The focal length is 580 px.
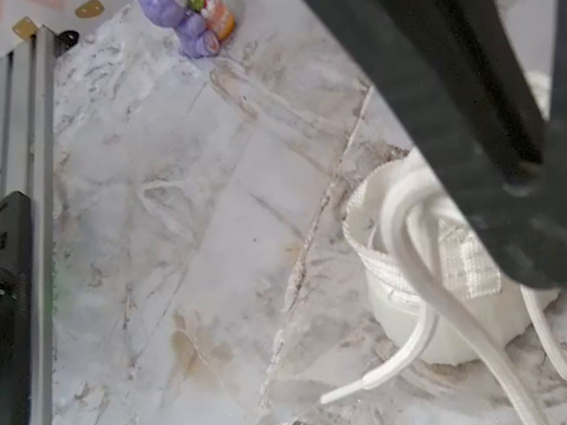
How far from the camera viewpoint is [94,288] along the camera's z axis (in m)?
0.423

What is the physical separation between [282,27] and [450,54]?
0.399 m

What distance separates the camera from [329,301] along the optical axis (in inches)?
11.93

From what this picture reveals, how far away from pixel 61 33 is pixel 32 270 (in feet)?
0.954

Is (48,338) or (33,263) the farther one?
(33,263)

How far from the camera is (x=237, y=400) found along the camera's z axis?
305mm

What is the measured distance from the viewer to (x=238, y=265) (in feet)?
1.170

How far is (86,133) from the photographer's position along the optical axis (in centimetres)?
53.2

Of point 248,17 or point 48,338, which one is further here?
point 248,17

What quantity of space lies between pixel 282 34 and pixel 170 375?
235 millimetres

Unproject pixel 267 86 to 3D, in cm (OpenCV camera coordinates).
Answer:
(-0.6, -7.6, 42.8)

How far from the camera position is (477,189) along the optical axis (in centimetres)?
7.1

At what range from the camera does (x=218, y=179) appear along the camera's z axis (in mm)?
407

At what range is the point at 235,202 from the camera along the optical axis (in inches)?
15.19

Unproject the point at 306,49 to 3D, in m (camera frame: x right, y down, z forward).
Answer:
(0.020, -0.099, 0.425)

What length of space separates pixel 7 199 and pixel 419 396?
389 millimetres

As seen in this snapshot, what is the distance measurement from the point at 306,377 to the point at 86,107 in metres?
0.345

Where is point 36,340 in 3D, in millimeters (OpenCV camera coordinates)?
(-155, 82, 428)

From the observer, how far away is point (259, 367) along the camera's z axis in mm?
308

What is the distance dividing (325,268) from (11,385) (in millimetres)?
217
